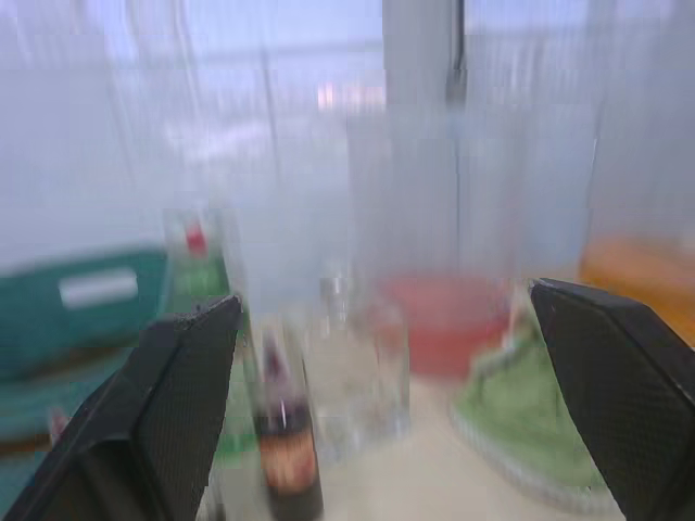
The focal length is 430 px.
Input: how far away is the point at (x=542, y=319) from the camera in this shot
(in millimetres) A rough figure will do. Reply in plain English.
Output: In this image, the depth of the point at (x=542, y=319) is roughly 97 millimeters.
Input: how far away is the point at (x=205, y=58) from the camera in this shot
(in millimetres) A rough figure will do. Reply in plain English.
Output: In this image, the depth of the point at (x=205, y=58) is roughly 587 millimeters.
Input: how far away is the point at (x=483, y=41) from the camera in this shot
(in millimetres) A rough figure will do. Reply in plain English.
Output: In this image, the depth of the point at (x=483, y=41) is roughly 662 millimeters.
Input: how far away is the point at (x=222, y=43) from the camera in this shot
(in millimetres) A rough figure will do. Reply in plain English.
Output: In this image, the depth of the point at (x=222, y=43) is roughly 587 millimeters.
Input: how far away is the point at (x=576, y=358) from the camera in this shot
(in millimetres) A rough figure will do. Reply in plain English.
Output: In this image, the depth of the point at (x=576, y=358) is roughly 83 millimeters.
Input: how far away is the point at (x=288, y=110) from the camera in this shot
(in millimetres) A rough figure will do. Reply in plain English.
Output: In this image, the depth of the point at (x=288, y=110) is roughly 638 millimeters.
